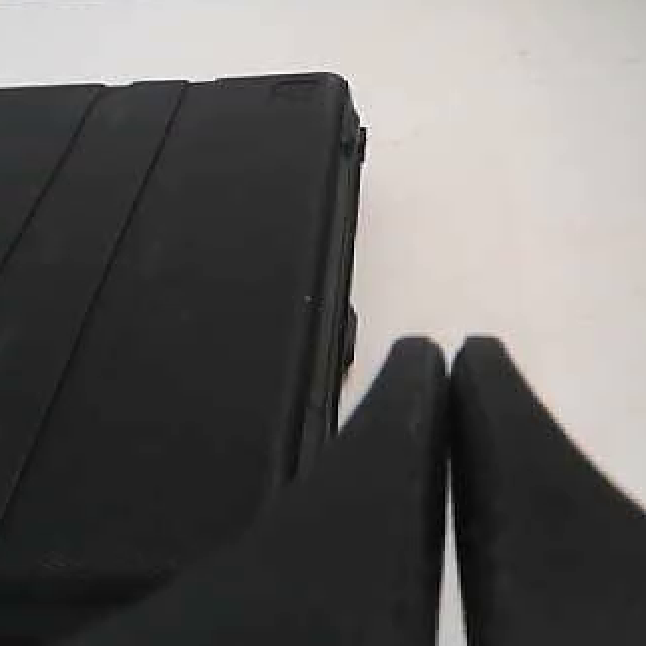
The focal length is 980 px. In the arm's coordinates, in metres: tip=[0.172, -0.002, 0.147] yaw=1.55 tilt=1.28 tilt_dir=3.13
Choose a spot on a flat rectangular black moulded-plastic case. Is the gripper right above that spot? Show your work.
Flat rectangular black moulded-plastic case: pixel (60, 315)
Spot straight below the gripper: below the image
Gap right in the image ≈ -0.124 m
Gap up in the image ≈ 0.155 m
Image right, in the arm's axes = (cos(yaw), sin(yaw)) = (cos(1.55), sin(1.55)) = (0.021, 1.000)
Image up, in the arm's axes = (-sin(yaw), cos(yaw)) = (-1.000, 0.021)
Move = gap right * image right + gap up * image up = -0.124 * (0.021, 1.000) + 0.155 * (-1.000, 0.021) = (-0.158, -0.121) m
New position = tip + move = (0.172, -0.002) + (-0.158, -0.121) = (0.014, -0.123) m
Distance to move = sqrt((-0.158)^2 + (-0.121)^2) = 0.199 m
Lined up (within 0.02 m)? 0.199 >= 0.02, so no
